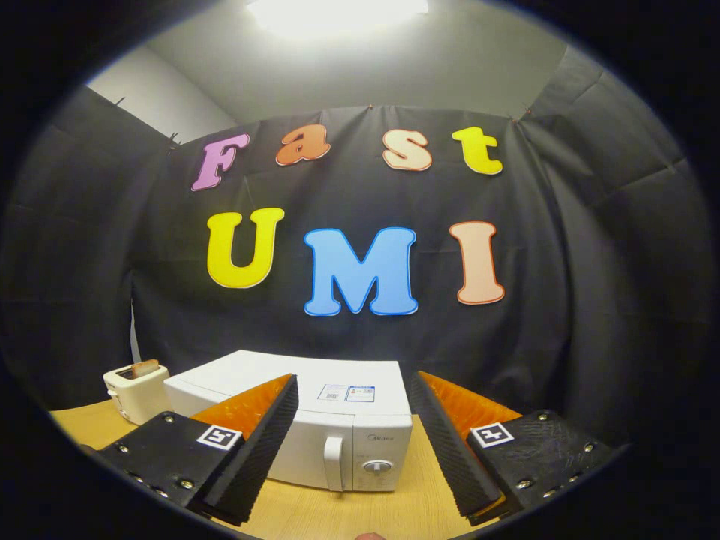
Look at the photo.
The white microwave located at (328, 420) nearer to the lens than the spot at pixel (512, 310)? Yes.
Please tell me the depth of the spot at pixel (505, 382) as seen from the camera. About 58.8 centimetres.
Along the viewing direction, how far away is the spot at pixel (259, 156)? About 86.0 centimetres.
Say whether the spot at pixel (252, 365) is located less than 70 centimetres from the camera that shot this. Yes.
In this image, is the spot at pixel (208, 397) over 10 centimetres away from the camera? Yes.
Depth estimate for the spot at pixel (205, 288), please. About 75.5 centimetres.
